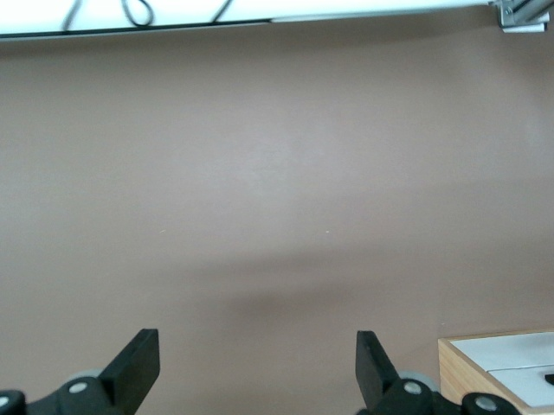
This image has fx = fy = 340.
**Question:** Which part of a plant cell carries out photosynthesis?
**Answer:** The chloroplast

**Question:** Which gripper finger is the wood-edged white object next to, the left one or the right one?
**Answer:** It is next to the right gripper finger.

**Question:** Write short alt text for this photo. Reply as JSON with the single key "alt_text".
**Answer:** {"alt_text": "Two black gripper fingers in front of a plain beige-brown surface, with a wood-edged white object in the corner"}

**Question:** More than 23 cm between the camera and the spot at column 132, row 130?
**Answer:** yes

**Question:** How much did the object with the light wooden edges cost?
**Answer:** The photo can't show what it cost, so I can't tell.

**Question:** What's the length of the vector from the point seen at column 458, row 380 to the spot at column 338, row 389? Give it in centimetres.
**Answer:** ~19.1 cm

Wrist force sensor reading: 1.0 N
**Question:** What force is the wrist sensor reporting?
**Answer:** The wrist sensor is reporting 1.0 N.

